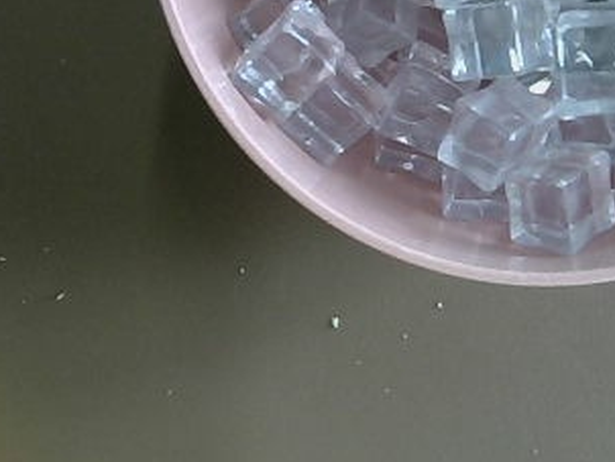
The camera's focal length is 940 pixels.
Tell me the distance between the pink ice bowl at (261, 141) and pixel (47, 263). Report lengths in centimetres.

About 13.0 cm

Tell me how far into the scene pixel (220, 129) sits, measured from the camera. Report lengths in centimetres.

About 33.5 cm

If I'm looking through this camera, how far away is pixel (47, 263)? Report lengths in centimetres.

About 33.9 cm

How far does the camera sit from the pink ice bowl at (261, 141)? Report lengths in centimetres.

About 24.5 cm

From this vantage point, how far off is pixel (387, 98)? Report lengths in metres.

About 0.279 m

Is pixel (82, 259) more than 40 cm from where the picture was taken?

No

